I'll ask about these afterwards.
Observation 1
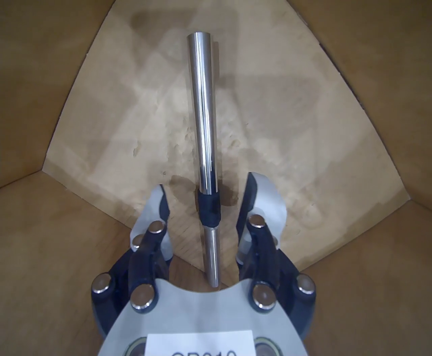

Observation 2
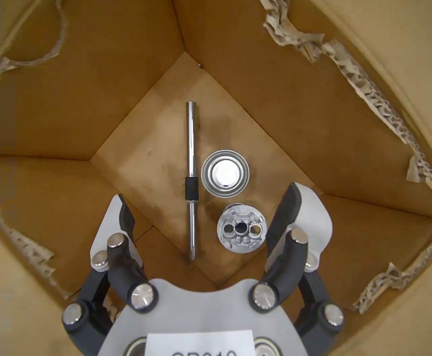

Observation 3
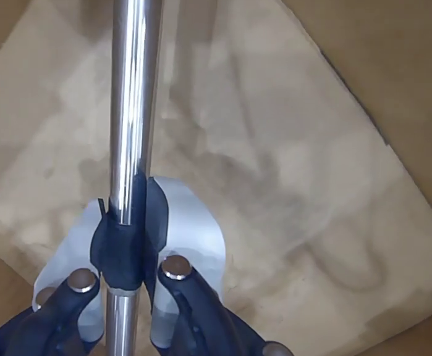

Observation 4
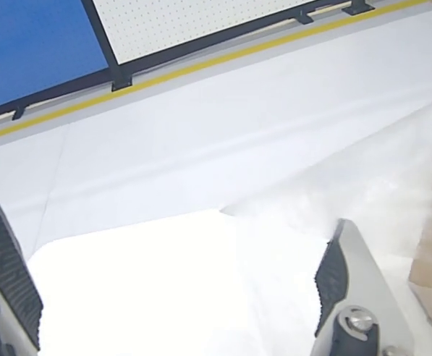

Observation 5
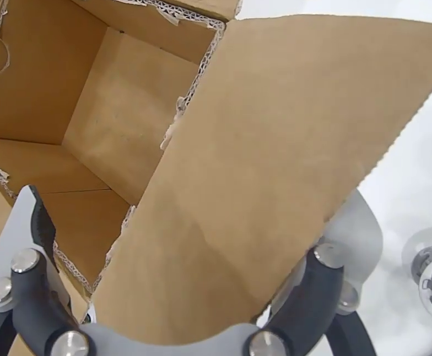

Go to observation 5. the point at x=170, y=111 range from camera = 0.367 m
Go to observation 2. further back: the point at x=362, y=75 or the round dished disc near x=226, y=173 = the round dished disc near x=226, y=173
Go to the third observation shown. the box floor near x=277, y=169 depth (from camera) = 0.177 m
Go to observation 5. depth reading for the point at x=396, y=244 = 0.276 m
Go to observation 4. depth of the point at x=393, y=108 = 1.402 m
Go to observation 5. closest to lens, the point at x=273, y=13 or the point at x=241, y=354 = the point at x=241, y=354
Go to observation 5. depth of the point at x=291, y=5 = 0.299 m
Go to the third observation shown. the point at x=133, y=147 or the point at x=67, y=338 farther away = the point at x=133, y=147
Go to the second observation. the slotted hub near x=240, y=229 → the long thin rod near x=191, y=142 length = 0.135 m
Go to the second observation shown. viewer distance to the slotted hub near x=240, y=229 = 0.213 m
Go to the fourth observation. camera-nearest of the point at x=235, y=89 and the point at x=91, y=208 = the point at x=91, y=208
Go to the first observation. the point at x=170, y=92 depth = 0.127 m
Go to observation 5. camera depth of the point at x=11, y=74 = 0.338 m
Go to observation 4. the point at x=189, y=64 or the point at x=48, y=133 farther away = the point at x=189, y=64
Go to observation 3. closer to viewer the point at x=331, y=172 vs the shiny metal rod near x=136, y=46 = the shiny metal rod near x=136, y=46
